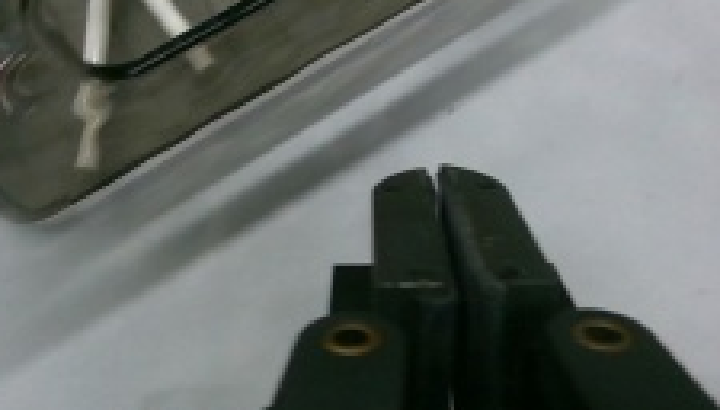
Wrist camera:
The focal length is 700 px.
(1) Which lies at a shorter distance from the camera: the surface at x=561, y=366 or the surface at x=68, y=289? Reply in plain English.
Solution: In this photo, of the surface at x=561, y=366 and the surface at x=68, y=289, the one closer to the camera is the surface at x=561, y=366.
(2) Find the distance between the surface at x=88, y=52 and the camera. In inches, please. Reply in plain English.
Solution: The z-distance from the camera to the surface at x=88, y=52 is 5.8 in.
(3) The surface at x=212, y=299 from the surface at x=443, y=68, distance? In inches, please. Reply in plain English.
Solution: From the surface at x=212, y=299 to the surface at x=443, y=68 it is 2.7 in.
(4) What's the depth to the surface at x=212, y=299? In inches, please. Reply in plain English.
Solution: The distance from the camera to the surface at x=212, y=299 is 5.5 in.
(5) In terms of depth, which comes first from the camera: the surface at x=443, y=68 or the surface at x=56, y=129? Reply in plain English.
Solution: Comparing the surface at x=443, y=68 with the surface at x=56, y=129, the nearer to the camera is the surface at x=56, y=129.
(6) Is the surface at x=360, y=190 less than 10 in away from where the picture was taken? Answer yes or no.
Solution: yes
